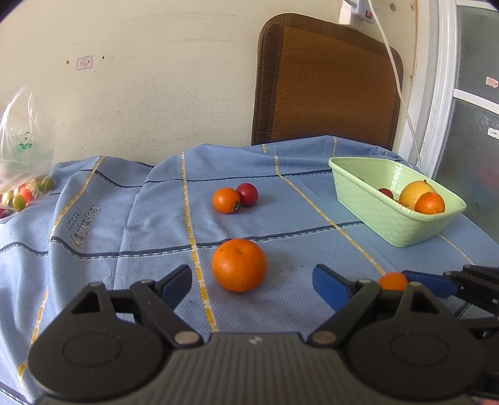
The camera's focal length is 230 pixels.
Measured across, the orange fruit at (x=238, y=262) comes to 3.9 centimetres.
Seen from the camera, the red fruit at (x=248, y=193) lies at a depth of 26.5 centimetres.
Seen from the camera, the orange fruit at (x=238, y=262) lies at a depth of 15.2 centimetres.
